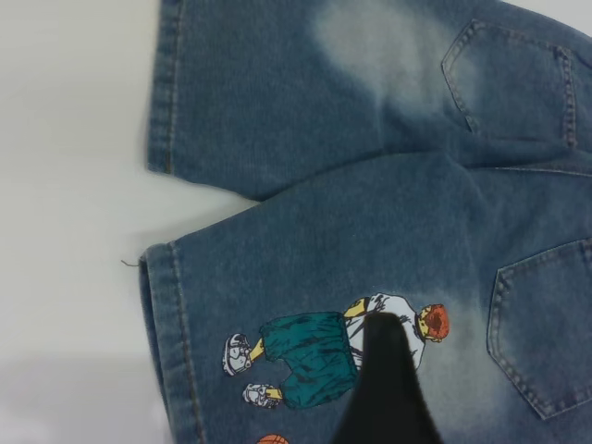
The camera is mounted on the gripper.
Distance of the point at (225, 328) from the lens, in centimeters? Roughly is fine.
37 centimeters
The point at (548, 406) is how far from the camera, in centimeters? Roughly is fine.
43 centimeters
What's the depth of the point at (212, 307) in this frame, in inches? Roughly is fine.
15 inches
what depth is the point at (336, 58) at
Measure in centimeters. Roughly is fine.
45 centimeters
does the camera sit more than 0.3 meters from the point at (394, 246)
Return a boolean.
true
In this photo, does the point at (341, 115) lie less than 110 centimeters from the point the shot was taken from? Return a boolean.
true
